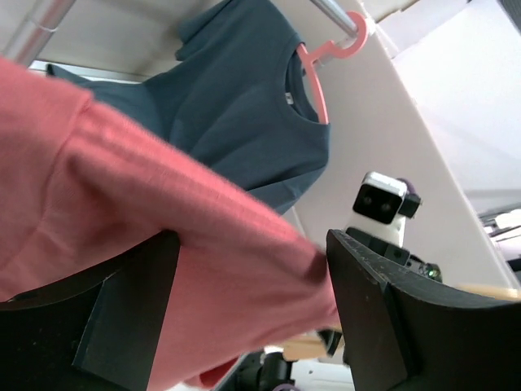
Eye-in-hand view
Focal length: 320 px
the t-shirt near (89, 146) lateral offset: 50 mm to the left
distance camera to the t-shirt near (89, 146): 102 mm
